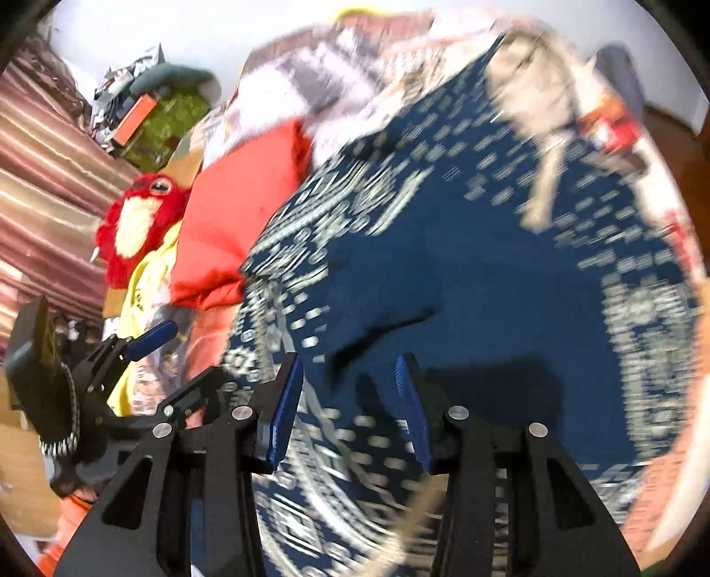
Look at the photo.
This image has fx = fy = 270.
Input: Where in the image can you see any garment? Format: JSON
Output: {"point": [510, 275]}
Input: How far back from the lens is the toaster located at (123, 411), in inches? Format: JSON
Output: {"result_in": null}
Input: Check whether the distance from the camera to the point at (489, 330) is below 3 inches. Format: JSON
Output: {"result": false}
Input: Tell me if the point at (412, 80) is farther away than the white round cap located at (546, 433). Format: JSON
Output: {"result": null}
